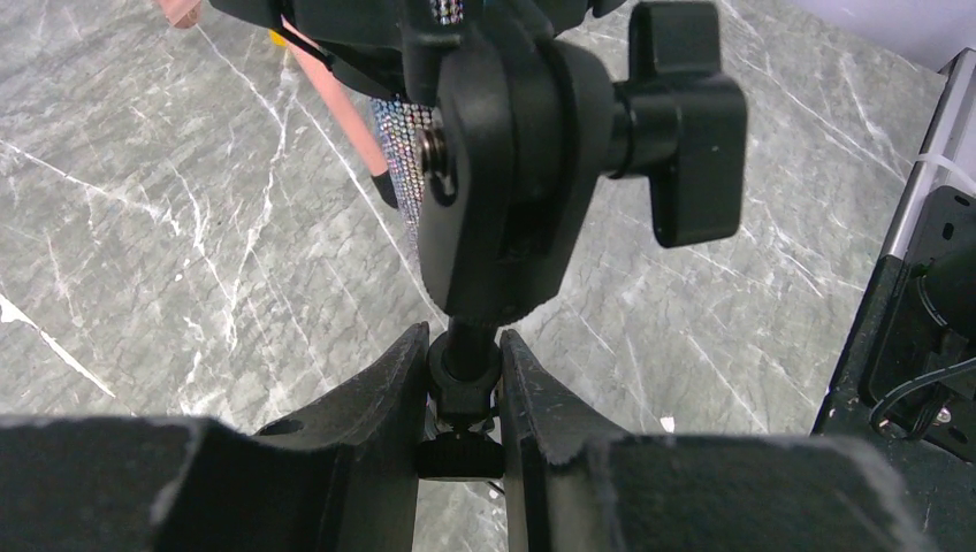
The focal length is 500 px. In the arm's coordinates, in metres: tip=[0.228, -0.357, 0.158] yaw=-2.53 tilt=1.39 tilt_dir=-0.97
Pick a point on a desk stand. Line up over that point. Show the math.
Desk stand: at (508, 196)
Where the gripper would land: (466, 337)
Error right in the picture ≈ 0.003 m
Error up in the picture ≈ -0.013 m, ignoring height (the point only appears above the landing spot because of the viewpoint)
Picture right, in the arm's axes = (cos(yaw), sin(yaw)) = (cos(-2.53), sin(-2.53)) = (-0.819, -0.574)
Picture up, in the arm's axes = (-sin(yaw), cos(yaw)) = (0.574, -0.819)
Move = error right * picture right + error up * picture up = 0.003 * (-0.819, -0.574) + (-0.013) * (0.574, -0.819) = (-0.010, 0.009) m
Goal = tip + move = (0.228, -0.357) + (-0.010, 0.009) = (0.218, -0.348) m
Distance to move = sqrt((-0.010)^2 + 0.009^2) = 0.013 m
Already lined up (within 0.02 m)? 0.013 < 0.02, so yes
